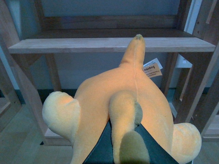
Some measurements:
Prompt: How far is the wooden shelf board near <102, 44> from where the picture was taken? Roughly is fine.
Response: I'd estimate 44cm.

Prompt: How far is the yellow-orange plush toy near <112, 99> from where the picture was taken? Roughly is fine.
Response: I'd estimate 9cm.

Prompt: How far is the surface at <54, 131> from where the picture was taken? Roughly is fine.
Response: I'd estimate 14cm.

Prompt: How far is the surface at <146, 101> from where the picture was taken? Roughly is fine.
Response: I'd estimate 14cm.

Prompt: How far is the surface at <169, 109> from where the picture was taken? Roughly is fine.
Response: I'd estimate 16cm.

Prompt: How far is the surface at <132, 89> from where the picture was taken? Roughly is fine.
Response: I'd estimate 14cm.

